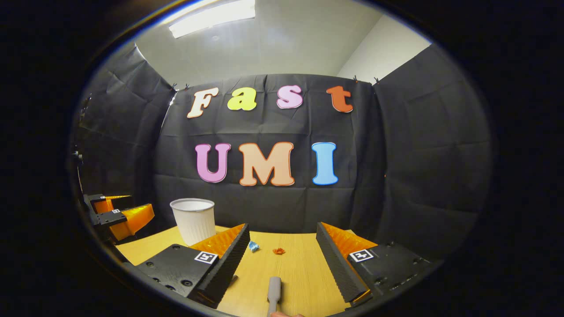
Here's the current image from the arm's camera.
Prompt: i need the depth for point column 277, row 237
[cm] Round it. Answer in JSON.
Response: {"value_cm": 76}

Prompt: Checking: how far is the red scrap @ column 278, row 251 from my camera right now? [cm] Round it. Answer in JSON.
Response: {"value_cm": 58}

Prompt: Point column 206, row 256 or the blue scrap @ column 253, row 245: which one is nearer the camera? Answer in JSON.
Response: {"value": "point column 206, row 256"}

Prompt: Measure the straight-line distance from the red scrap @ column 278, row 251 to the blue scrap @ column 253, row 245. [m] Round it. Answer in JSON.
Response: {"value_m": 0.13}

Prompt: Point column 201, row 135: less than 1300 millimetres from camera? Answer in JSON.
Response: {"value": true}

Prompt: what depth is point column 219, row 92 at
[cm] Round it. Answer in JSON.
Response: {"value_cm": 102}

